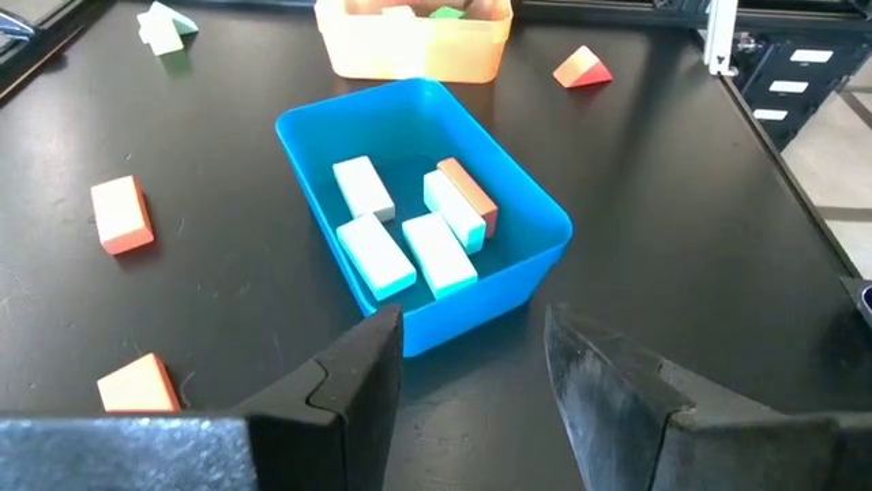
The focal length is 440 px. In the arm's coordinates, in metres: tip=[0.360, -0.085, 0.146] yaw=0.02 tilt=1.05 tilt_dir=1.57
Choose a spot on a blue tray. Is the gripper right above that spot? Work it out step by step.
Blue tray: pixel (401, 122)
Where the gripper would land: (452, 479)
Error right in the image ≈ -0.038 m
Error up in the image ≈ 0.250 m
Image right, in the arm's axes = (cos(yaw), sin(yaw)) = (cos(0.02), sin(0.02)) = (1.000, 0.020)
Image up, in the arm's axes = (-sin(yaw), cos(yaw)) = (-0.020, 1.000)
Move = error right × image right + error up × image up = -0.038 × (1.000, 0.020) + 0.250 × (-0.020, 1.000) = (-0.043, 0.249) m
New position = tip + move = (0.360, -0.085) + (-0.043, 0.249) = (0.317, 0.164) m
Distance to move = √((-0.043)² + 0.249²) = 0.253 m
Lined up (within 0.02 m)? 0.253 ≥ 0.02, so no
